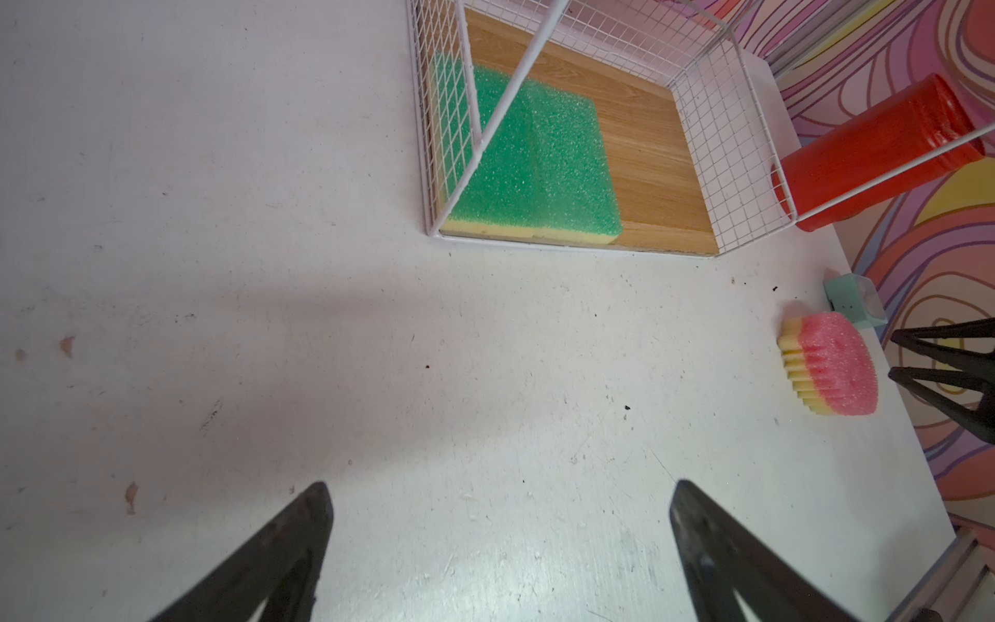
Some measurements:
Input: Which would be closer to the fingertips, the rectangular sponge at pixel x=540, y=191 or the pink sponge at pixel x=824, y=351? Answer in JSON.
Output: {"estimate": "rectangular sponge"}
